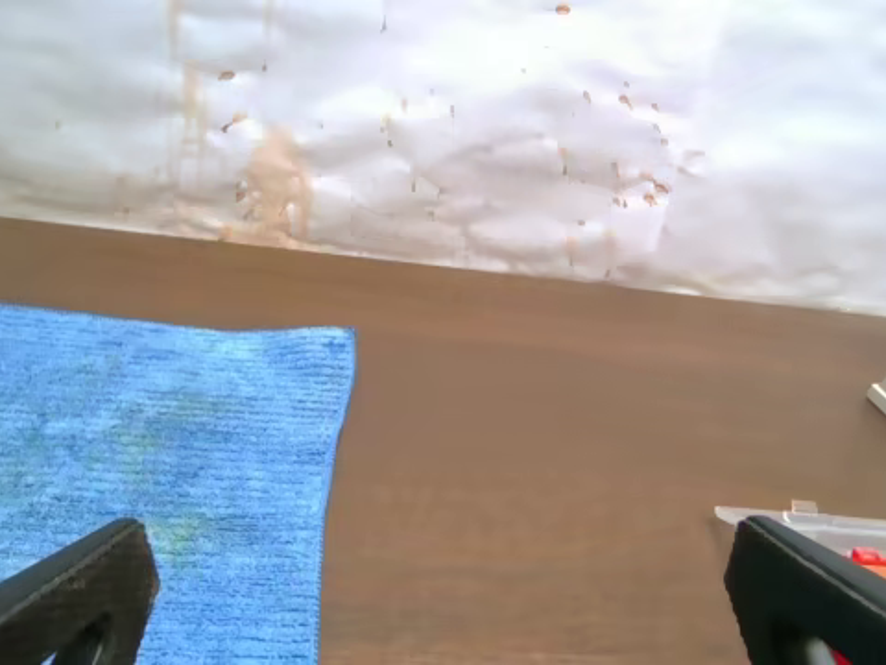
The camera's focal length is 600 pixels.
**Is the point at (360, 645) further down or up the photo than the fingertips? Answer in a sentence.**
In the photo, the point at (360, 645) appears further down.

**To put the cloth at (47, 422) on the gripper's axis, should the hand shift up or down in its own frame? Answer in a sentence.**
In gripper coordinates, pointing straight at the cloth at (47, 422) requires the gripper to move down.

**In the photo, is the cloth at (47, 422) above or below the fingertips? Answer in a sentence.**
In the photo, the cloth at (47, 422) is above the fingertips.

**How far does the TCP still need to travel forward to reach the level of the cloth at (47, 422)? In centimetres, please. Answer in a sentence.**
In the gripper's forward direction, the gap from the tips to the cloth at (47, 422) measures 20.4 centimetres.

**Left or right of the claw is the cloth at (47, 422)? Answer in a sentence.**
The cloth at (47, 422) lies to the gripper's left.

